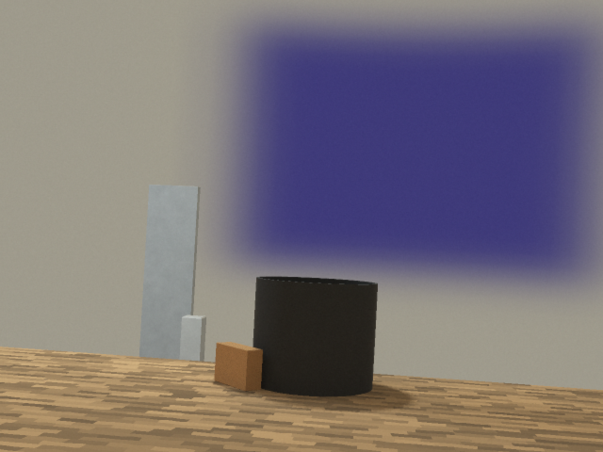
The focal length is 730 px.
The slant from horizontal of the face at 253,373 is 90 deg.
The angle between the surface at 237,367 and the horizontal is 90 deg.
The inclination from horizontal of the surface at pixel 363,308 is 90 deg.
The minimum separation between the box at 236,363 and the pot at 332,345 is 0.6 centimetres.
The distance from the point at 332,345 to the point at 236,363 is 15.3 centimetres.
